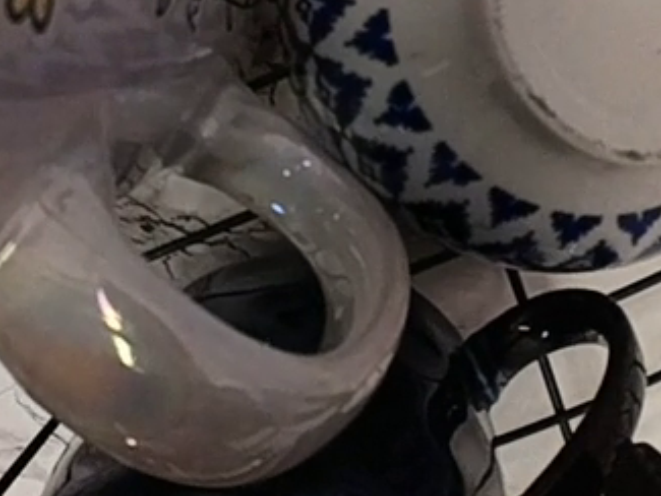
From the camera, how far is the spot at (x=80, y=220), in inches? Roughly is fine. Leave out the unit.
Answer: 2
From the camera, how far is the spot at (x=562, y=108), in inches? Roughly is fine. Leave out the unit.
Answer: 4
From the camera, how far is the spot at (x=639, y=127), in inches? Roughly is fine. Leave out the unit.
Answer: 4
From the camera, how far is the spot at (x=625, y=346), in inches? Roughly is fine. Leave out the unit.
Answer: 5
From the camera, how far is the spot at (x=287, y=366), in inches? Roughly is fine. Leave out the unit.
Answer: 3
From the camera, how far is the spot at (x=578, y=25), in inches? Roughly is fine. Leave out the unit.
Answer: 3
